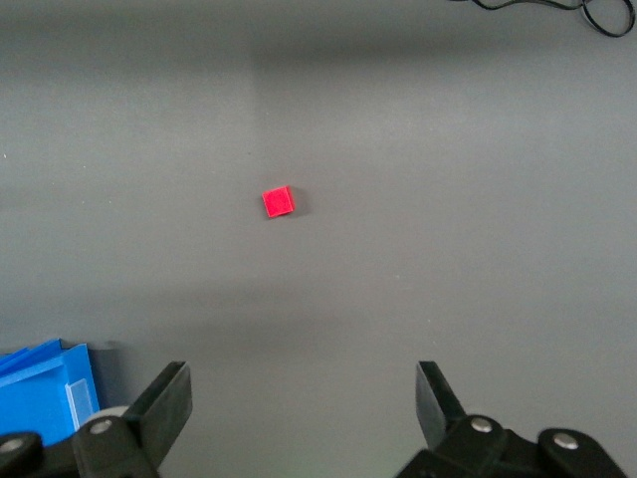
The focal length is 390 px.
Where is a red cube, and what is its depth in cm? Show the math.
Location: (278, 202)
Endpoints: (264, 206), (293, 197)
Size in the image = √((293 - 264)² + (206 - 197)²) = 30 px
Real size ≈ 4.6 cm
Depth = focal length · real size / size in the image = 390 · 4.6 / 30 = 59.8 cm
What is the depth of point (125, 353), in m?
0.62
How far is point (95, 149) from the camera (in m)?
0.57
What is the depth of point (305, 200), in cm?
57.5
